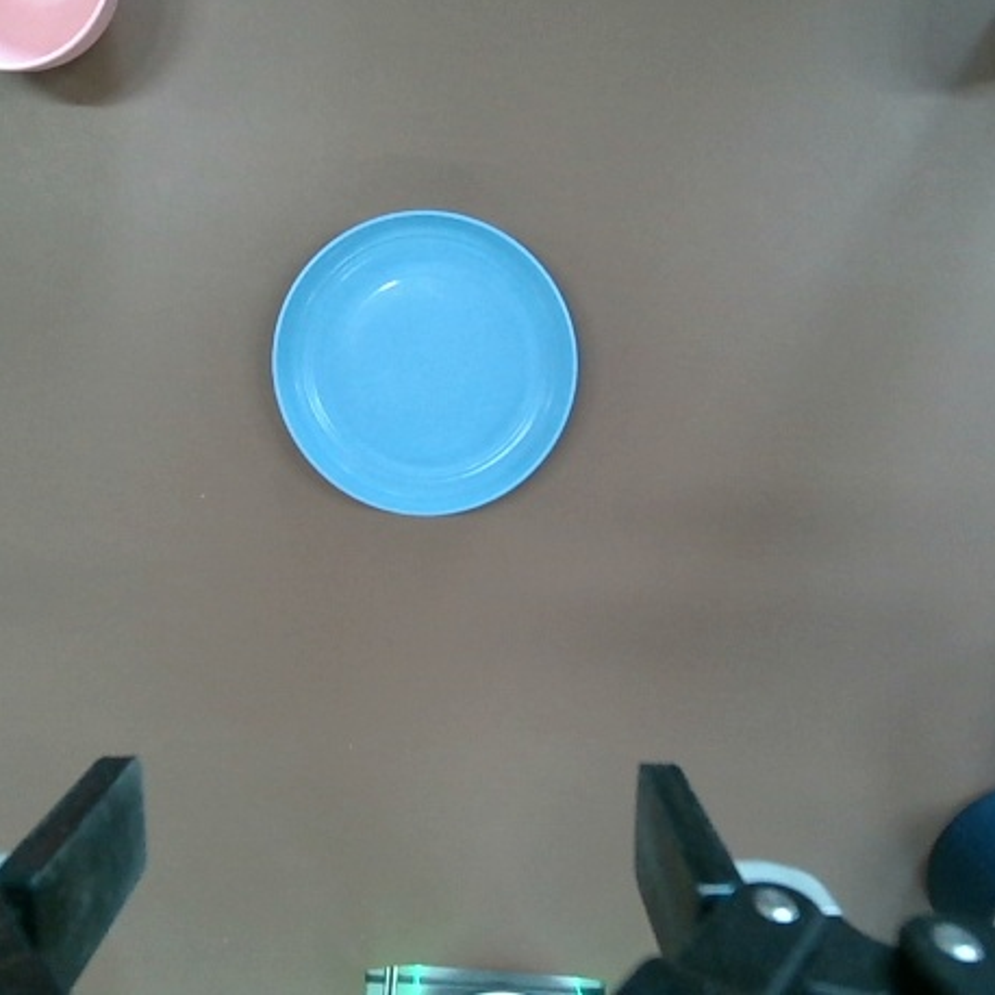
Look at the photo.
Query: how far is the blue plate near (x=426, y=348) in front of gripper along the direction its pointing
In centimeters, please. Digits only.
Result: 41.3
Query: Q: Based on the wrist camera image, which vertical direction must the end effector shift to point directly at the blue plate near (x=426, y=348)?
Result: up
